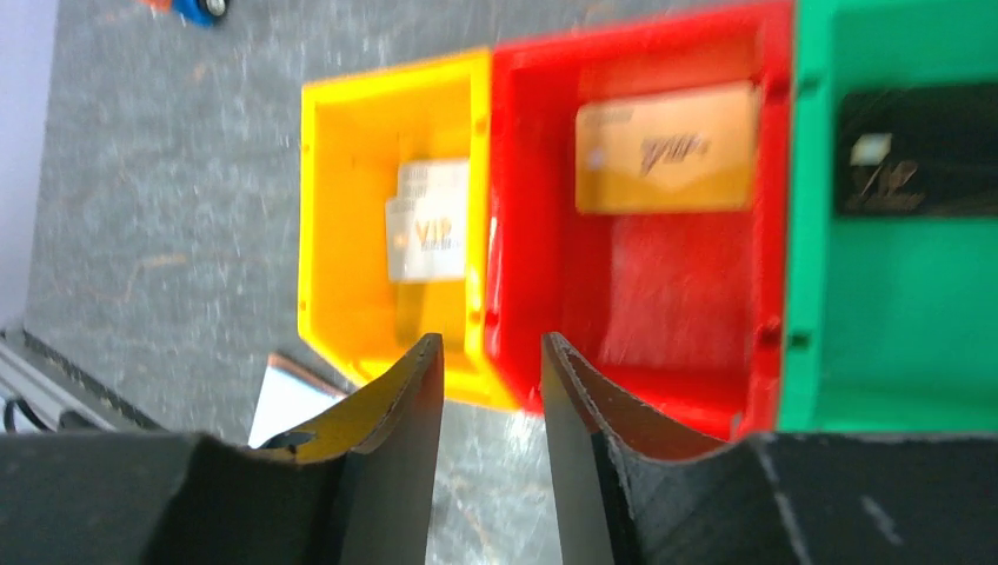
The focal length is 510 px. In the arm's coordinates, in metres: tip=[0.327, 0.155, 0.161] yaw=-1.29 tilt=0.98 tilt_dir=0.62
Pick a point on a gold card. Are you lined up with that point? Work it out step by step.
Gold card: at (663, 146)
Spot straight below the gripper: (615, 319)
Gap right in the picture: about 0.030 m
Gap up in the picture: about 0.088 m
Picture right, in the arm's axes = (cos(yaw), sin(yaw)) = (cos(-1.29), sin(-1.29)) = (0.277, -0.961)
Picture up, in the arm's axes = (-sin(yaw), cos(yaw)) = (0.961, 0.277)
Move = gap right * picture right + gap up * picture up = 0.030 * (0.277, -0.961) + 0.088 * (0.961, 0.277) = (0.093, -0.004) m
Goal = tip + move = (0.327, 0.155) + (0.093, -0.004) = (0.420, 0.151) m
Length of the move = sqrt(0.093^2 + (-0.004)^2) = 0.093 m
Lined up (within 0.02 m)? 0.093 >= 0.02, so no
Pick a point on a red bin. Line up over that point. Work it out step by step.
Red bin: at (656, 285)
Spot straight below the gripper: (615, 319)
Gap right in the picture: about 0.023 m
Gap up in the picture: about 0.018 m
Picture right, in the arm's axes = (cos(yaw), sin(yaw)) = (cos(-1.29), sin(-1.29)) = (0.277, -0.961)
Picture up, in the arm's axes = (-sin(yaw), cos(yaw)) = (0.961, 0.277)
Move = gap right * picture right + gap up * picture up = 0.023 * (0.277, -0.961) + 0.018 * (0.961, 0.277) = (0.024, -0.017) m
Goal = tip + move = (0.327, 0.155) + (0.024, -0.017) = (0.351, 0.138) m
Length of the move = sqrt(0.024^2 + (-0.017)^2) = 0.029 m
Lined up to begin with (within 0.02 m)? 0.029 >= 0.02, so no
